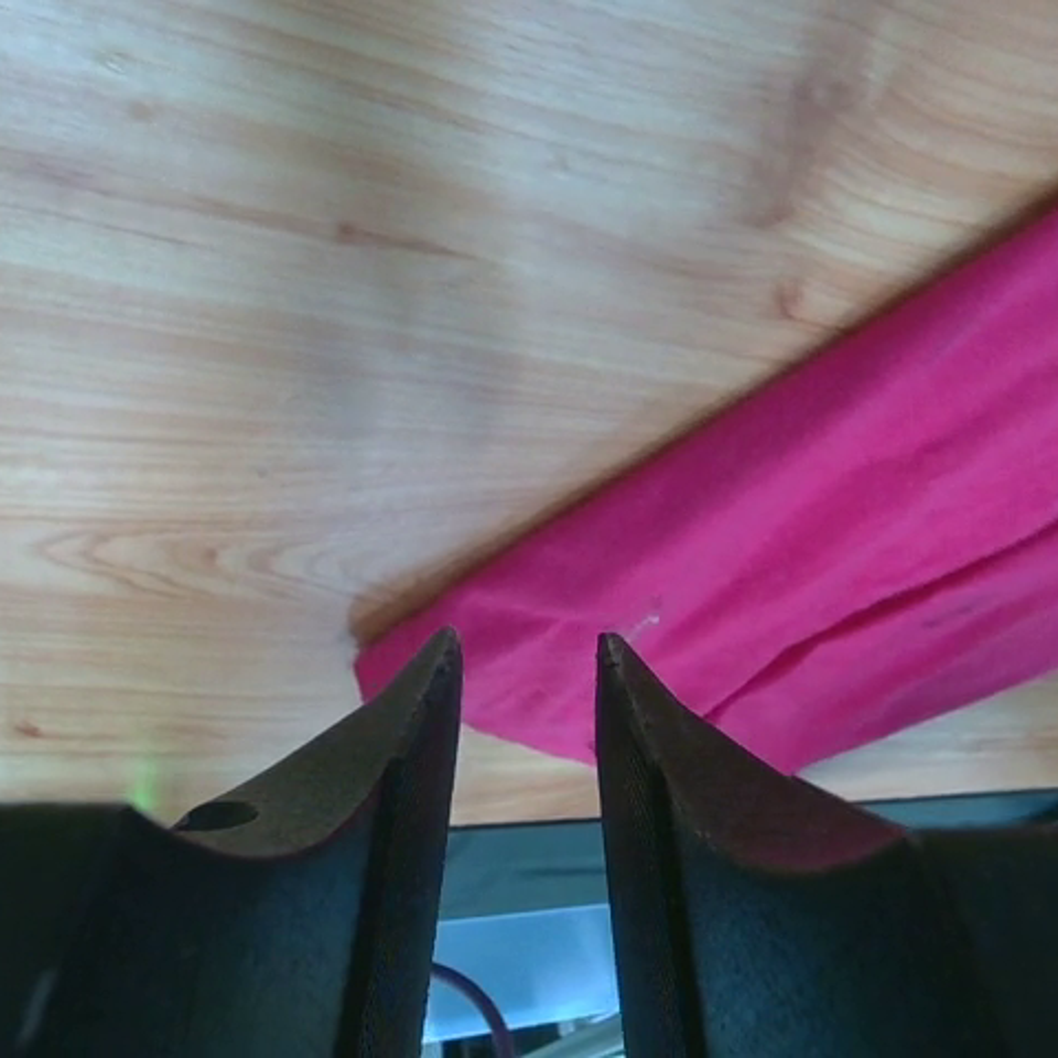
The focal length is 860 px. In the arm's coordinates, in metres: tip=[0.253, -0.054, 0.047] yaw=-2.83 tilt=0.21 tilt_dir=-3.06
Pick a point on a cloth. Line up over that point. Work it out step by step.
Cloth: at (970, 497)
Going straight down, the gripper lands at: (486, 477)
Offset right in the image ≈ 0.117 m
Offset up in the image ≈ -0.027 m
Image right, in the arm's axes = (cos(yaw), sin(yaw)) = (cos(-2.83), sin(-2.83)) = (-0.952, -0.307)
Image up, in the arm's axes = (-sin(yaw), cos(yaw)) = (0.307, -0.952)
Move = offset right × image right + offset up × image up = 0.117 × (-0.952, -0.307) + (-0.027) × (0.307, -0.952) = (-0.120, -0.010) m
Goal = tip + move = (0.253, -0.054) + (-0.120, -0.010) = (0.133, -0.064) m
Distance to move = √((-0.120)² + (-0.010)²) = 0.120 m
Lined up before moving (within 0.02 m)? 0.120 ≥ 0.02, so no
